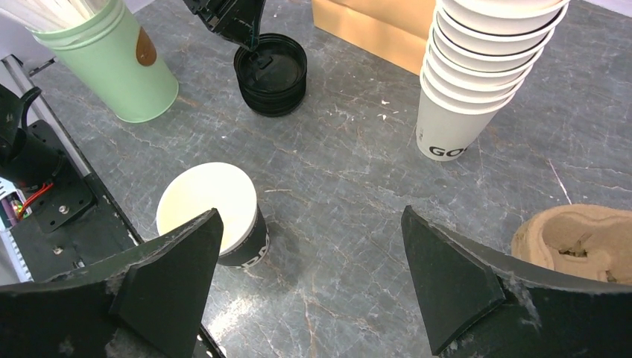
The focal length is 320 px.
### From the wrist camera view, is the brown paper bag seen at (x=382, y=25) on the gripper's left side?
no

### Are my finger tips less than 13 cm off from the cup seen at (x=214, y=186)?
no

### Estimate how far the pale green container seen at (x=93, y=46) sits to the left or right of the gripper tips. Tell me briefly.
Close to 25.4 cm to the left.

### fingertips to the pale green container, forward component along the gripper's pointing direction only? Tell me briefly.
Roughly 27.1 cm ahead of the tips.

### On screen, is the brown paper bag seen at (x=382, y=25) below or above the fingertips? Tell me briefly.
In the photo, the brown paper bag seen at (x=382, y=25) is above the fingertips.

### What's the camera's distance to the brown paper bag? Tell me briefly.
Roughly 43.9 cm.

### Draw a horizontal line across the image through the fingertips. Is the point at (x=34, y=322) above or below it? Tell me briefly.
The point at (x=34, y=322) appears below the fingertips in the image.

